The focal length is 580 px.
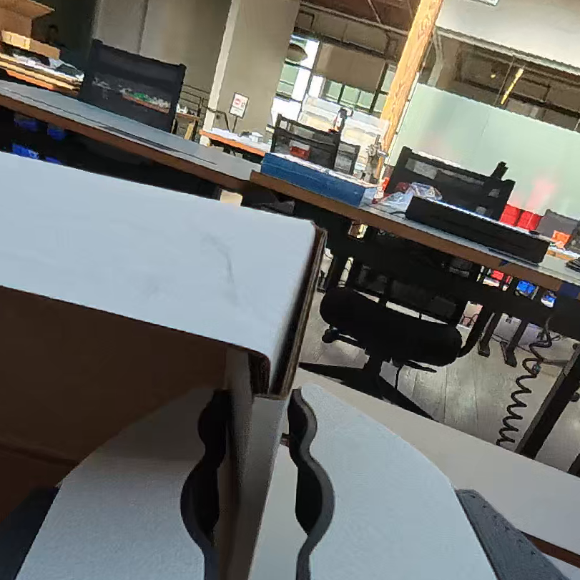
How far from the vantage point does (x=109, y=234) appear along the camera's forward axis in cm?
10.7

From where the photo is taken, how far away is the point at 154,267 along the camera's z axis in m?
0.101

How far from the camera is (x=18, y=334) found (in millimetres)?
166

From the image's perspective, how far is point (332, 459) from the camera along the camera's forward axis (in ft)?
0.321

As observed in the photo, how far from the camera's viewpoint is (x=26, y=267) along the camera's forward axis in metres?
0.093

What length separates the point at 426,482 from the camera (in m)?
0.093

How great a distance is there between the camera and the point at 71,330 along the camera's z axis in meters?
0.162

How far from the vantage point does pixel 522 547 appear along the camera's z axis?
0.079 metres

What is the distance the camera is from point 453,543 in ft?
0.259
